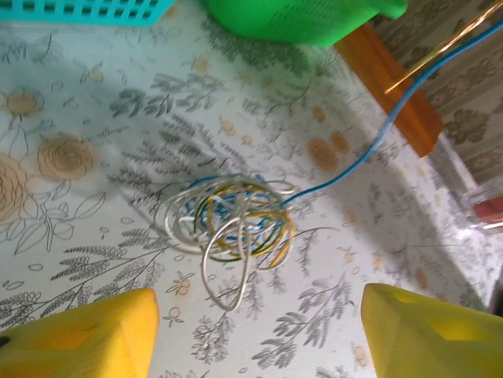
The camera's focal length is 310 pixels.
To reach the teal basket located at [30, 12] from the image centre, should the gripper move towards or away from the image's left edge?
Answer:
Towards
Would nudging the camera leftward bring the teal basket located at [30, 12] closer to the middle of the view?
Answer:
Yes
